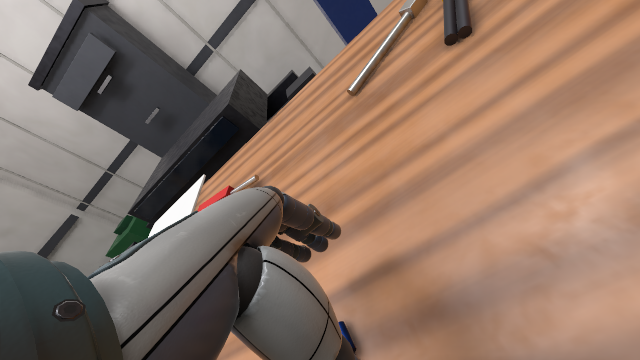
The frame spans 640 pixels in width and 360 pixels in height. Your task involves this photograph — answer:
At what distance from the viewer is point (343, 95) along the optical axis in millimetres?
455

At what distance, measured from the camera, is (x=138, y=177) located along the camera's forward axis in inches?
110.04

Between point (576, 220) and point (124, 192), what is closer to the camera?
point (576, 220)

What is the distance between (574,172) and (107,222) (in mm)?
4073

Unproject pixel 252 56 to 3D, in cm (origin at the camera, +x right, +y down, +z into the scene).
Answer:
(-60.4, -110.5, 222.5)

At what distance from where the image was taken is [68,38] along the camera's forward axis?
1717 millimetres

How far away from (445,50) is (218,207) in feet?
1.171

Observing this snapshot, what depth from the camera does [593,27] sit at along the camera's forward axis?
0.683 ft

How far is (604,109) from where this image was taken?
0.561 feet

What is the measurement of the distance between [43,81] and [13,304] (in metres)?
2.791

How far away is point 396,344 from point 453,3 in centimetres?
42.9

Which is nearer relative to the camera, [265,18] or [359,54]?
[359,54]

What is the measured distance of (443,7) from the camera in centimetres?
36.2

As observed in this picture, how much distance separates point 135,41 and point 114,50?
166mm

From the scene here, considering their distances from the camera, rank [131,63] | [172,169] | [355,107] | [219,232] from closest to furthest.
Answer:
1. [219,232]
2. [355,107]
3. [172,169]
4. [131,63]

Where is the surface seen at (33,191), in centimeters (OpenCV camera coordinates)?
(-310.7, 12.5, 269.7)

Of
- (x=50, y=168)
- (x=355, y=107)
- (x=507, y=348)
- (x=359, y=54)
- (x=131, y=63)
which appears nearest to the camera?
(x=507, y=348)

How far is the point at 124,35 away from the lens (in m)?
1.786

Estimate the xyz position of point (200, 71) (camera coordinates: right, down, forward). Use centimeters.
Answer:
(-107.4, -97.5, 223.5)

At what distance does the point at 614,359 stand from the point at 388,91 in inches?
12.92

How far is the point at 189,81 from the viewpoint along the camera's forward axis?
2110 millimetres

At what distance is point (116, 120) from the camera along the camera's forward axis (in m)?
2.097

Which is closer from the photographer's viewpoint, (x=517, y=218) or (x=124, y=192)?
(x=517, y=218)
